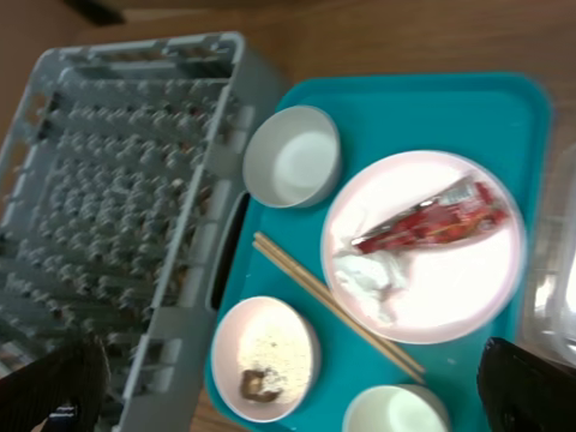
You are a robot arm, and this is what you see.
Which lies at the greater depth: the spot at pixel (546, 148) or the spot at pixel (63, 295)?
The spot at pixel (63, 295).
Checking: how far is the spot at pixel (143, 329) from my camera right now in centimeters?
Around 51.7 cm.
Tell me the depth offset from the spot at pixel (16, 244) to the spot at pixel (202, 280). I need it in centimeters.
Around -26.0 cm.
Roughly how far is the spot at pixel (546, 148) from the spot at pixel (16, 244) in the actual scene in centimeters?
Around 82.0 cm.
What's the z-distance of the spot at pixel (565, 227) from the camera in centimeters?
Around 32.5 cm.
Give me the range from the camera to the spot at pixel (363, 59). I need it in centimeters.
Around 47.6 cm.
